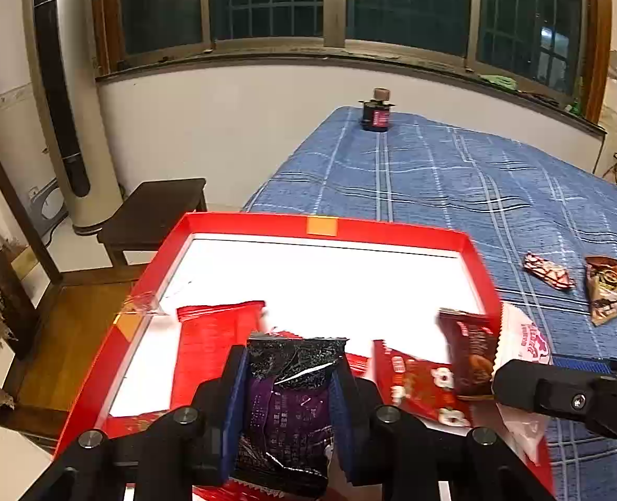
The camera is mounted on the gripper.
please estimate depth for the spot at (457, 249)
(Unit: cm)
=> approx. 27.8 centimeters
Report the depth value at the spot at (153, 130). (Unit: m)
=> approx. 1.599 meters
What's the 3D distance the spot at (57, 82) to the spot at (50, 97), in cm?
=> approx. 8.7 centimeters
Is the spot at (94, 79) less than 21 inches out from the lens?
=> no
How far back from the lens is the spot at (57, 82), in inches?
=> approx. 41.8 inches
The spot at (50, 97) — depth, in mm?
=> approx. 1084 millimeters
